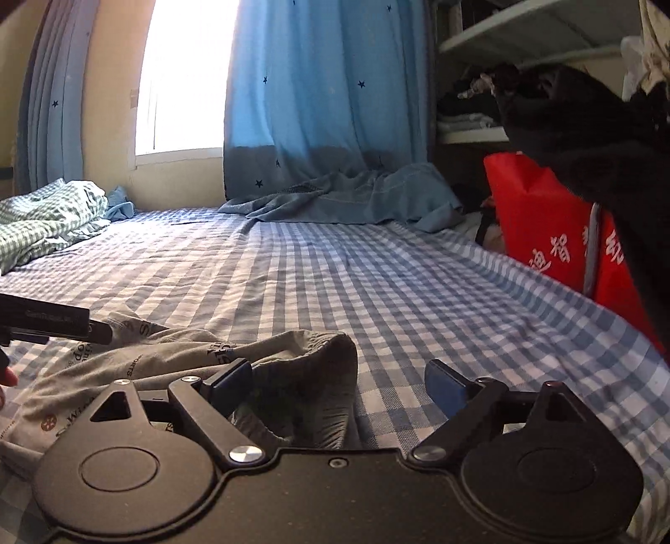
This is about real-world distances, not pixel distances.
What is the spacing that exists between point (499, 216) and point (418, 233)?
29.5cm

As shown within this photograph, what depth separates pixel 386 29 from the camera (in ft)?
3.58

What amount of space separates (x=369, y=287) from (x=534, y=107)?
0.40 metres

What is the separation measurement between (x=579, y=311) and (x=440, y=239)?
0.50 metres

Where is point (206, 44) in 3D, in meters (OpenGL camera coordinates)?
(-0.654, 1.201, -1.087)

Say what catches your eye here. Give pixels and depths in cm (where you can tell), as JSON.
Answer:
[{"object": "shelves", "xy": [523, 45]}, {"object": "curtain", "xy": [322, 96], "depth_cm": 124.6}]

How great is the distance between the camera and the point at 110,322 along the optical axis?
10.13 inches

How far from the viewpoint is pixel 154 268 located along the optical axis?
52.9 cm

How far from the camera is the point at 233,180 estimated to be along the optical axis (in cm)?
127.2

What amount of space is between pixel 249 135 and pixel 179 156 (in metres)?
0.35

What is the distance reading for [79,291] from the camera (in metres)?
0.41

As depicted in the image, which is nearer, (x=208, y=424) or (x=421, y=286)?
(x=208, y=424)

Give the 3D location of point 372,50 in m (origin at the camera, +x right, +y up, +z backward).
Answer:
(0.157, 1.119, -1.156)

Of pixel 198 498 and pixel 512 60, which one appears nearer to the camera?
pixel 198 498

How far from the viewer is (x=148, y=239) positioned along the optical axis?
759 millimetres

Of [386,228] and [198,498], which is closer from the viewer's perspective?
[198,498]

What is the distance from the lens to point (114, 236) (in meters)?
0.79

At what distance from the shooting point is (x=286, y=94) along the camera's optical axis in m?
1.20
